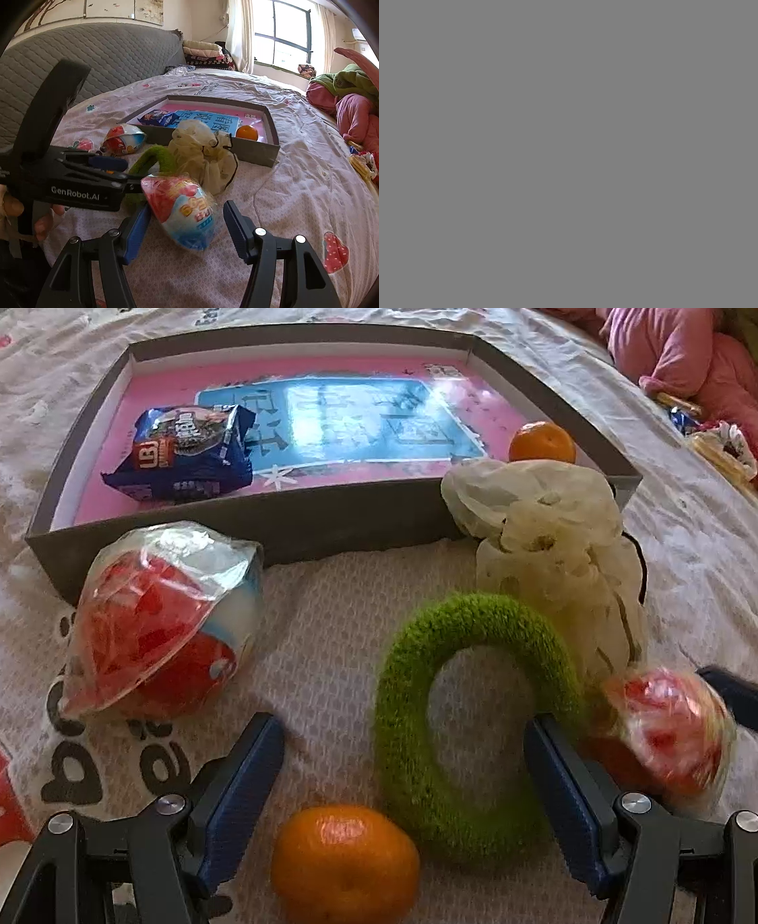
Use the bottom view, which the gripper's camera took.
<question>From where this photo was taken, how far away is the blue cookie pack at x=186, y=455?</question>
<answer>Roughly 0.156 meters.</answer>
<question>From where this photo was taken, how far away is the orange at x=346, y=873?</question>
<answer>Roughly 0.084 meters.</answer>
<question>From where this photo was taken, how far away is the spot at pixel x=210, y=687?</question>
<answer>Roughly 0.105 meters.</answer>
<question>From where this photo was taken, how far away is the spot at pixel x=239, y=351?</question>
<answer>Roughly 0.266 meters.</answer>
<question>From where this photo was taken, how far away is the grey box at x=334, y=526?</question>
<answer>Roughly 0.157 meters.</answer>
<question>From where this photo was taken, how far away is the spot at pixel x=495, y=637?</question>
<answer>Roughly 0.106 meters.</answer>
